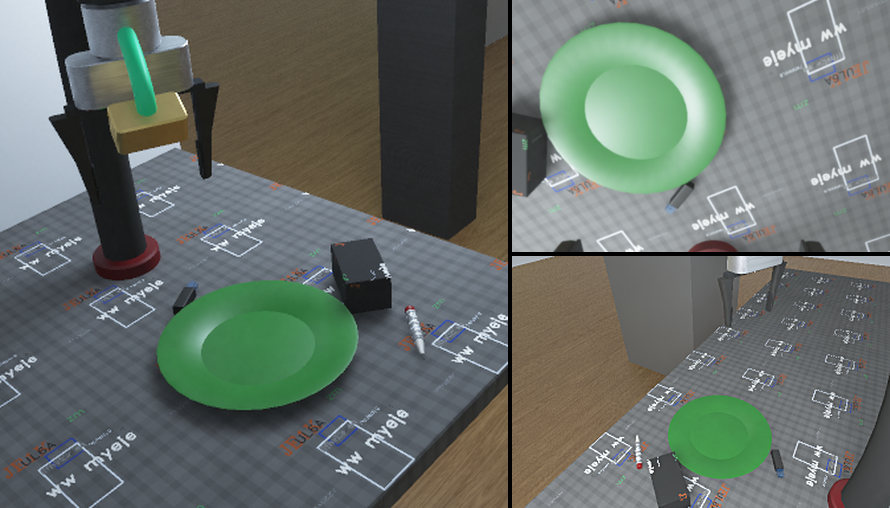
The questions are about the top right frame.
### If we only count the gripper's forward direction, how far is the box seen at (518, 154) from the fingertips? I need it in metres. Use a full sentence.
Only counting the approach direction, the box seen at (518, 154) is forward of the fingertip plane by 0.191 metres.

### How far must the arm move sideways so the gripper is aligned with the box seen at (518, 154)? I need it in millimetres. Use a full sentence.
Measured sideways from the fingers, the position of the box seen at (518, 154) is 218 millimetres left.

